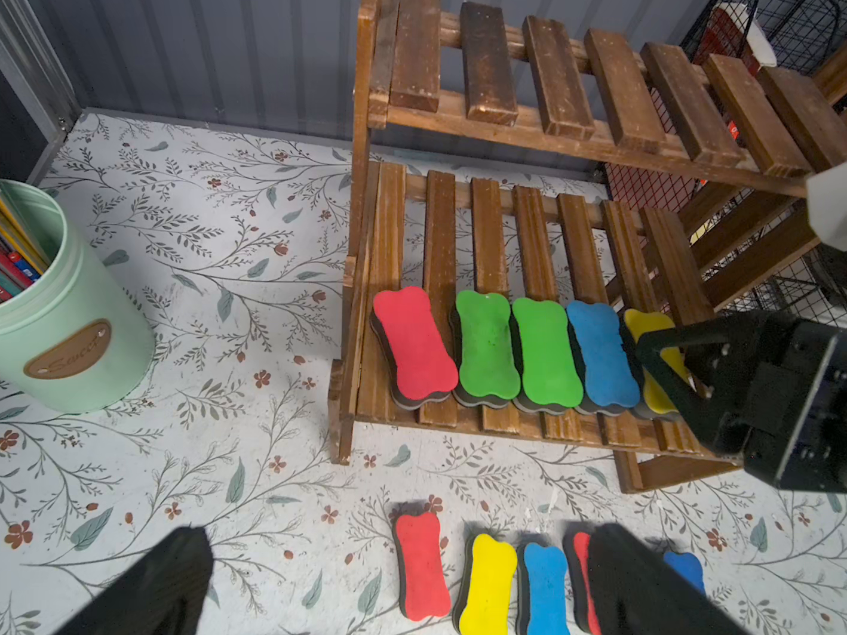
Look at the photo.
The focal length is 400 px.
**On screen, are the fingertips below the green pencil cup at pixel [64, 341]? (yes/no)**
Yes

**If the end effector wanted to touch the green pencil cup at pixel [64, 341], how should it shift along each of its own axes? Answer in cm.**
Left: 23.0 centimeters, then down: 5.4 centimeters, then forward: 18.3 centimeters

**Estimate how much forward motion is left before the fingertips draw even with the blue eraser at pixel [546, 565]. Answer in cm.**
15.0 centimeters

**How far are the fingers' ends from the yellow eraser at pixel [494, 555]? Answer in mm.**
287 millimeters

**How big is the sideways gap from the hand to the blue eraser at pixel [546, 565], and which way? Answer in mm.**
Right: 128 millimeters

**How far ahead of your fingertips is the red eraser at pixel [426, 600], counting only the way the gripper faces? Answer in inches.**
4.9 inches

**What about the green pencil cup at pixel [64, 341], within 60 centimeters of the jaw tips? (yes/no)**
Yes

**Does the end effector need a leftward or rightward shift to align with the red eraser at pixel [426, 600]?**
Right

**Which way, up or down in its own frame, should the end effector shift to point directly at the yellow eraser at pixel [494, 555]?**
Down

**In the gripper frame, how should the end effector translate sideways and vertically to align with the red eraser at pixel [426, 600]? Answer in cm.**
Right: 2.6 centimeters, then down: 23.6 centimeters

